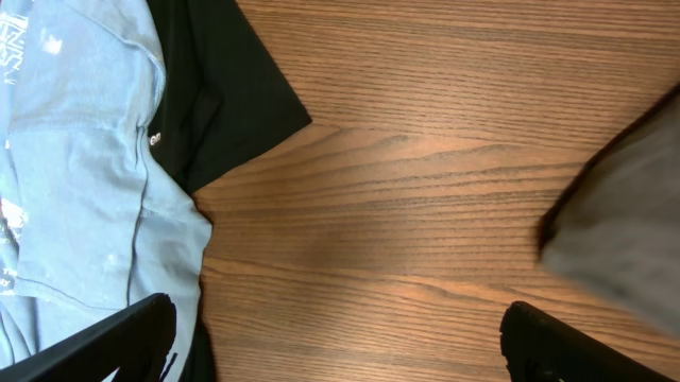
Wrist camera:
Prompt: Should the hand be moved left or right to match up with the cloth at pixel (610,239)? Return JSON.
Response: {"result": "right"}

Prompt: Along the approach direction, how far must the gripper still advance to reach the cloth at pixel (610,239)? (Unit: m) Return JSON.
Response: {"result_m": 0.162}

